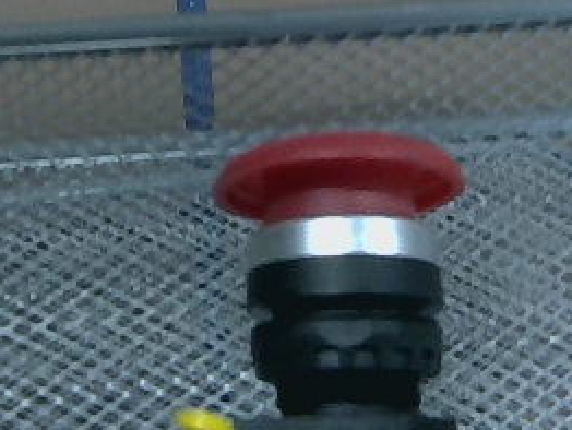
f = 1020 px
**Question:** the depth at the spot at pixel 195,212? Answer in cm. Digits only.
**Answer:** 33.2

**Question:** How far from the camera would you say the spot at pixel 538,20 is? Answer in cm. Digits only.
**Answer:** 20.3

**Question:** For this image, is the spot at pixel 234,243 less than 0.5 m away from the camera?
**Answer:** Yes

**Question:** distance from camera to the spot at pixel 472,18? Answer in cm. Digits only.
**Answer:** 20.0

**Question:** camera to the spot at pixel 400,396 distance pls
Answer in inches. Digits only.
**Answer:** 6.0

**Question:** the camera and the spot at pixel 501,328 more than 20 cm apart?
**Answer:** Yes

